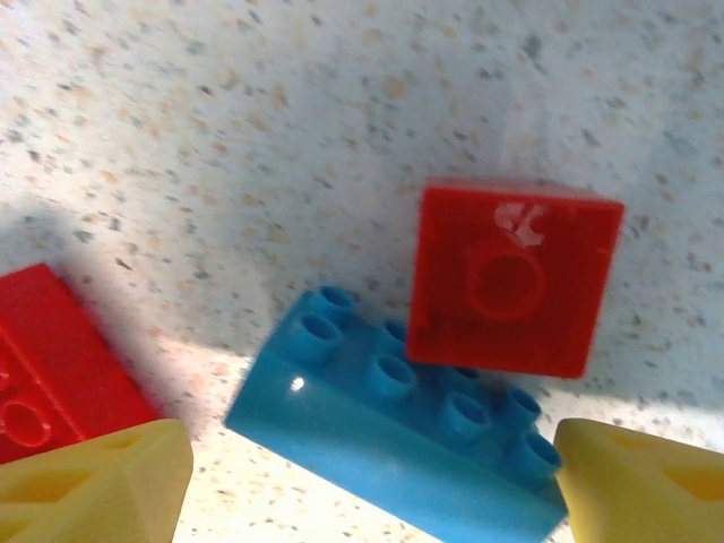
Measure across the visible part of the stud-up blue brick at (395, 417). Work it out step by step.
Real size ≈ 6.2 cm
Edges: (262, 347), (565, 507)
Size in the image = sqrt((565 - 262)^2 + (507 - 347)^2) = 343 px
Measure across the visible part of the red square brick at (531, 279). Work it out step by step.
Real size ≈ 3.2 cm
Edges: (414, 267), (604, 288)
Size in the image = sqrt((604 - 414)^2 + (288 - 267)^2) = 191 px
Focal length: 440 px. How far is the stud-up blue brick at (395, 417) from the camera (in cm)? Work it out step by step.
Distance from the camera = focal length * real size / size in the image = 440 * 6.2 / 343 = 8.0 cm
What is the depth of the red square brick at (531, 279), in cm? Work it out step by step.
Distance from the camera = focal length * real size / size in the image = 440 * 3.2 / 191 = 7.4 cm
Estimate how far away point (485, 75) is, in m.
0.086
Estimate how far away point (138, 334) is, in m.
0.117
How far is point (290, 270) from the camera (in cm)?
10.5
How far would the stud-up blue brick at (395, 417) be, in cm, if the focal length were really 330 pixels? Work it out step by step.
Distance from the camera = focal length * real size / size in the image = 330 * 6.2 / 343 = 6.0 cm
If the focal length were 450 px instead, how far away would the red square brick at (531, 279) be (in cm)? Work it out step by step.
Distance from the camera = focal length * real size / size in the image = 450 * 3.2 / 191 = 7.5 cm
